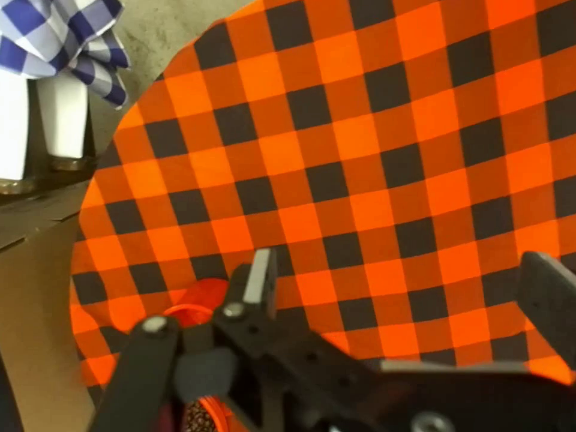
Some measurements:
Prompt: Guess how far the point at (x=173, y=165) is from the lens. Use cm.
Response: 50.8

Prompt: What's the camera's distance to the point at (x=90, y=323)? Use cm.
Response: 59.9

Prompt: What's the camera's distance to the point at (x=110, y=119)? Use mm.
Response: 1186

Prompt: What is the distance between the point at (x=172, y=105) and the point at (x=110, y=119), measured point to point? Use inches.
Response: 31.1

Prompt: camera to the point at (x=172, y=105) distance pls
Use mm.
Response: 488

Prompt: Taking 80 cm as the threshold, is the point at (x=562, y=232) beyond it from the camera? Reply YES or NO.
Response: NO

